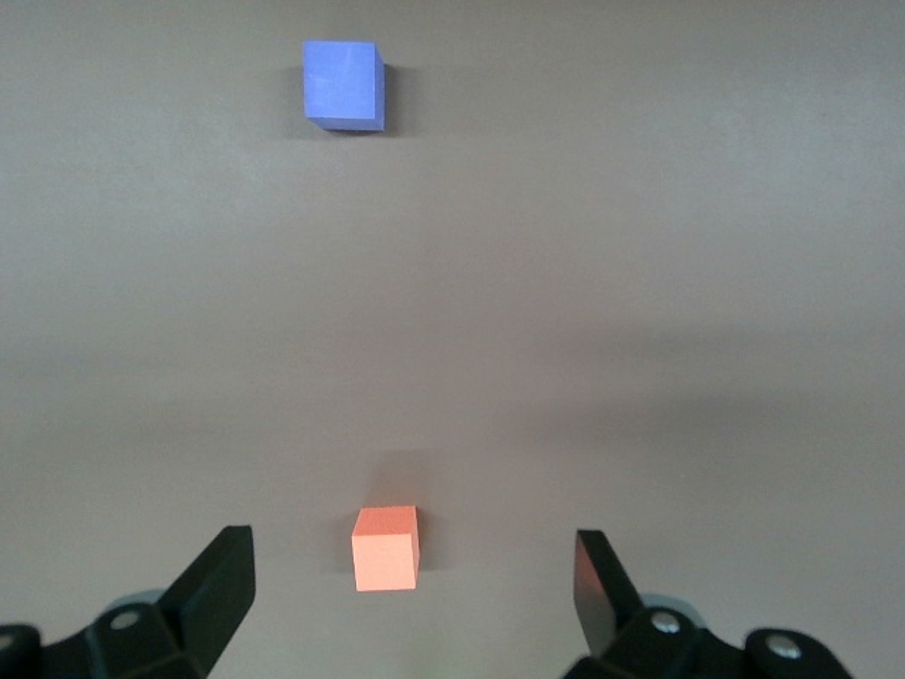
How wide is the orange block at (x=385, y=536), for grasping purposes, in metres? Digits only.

0.065

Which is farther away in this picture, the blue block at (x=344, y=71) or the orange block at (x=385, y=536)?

orange block

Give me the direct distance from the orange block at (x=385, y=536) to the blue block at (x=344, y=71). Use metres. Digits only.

0.428

